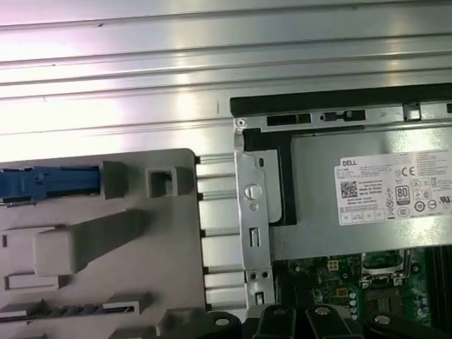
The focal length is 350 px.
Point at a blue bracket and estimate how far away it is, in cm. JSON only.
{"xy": [34, 184], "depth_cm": 23.3}
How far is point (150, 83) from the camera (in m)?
0.38
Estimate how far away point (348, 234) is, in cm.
21.7
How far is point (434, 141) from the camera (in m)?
0.22
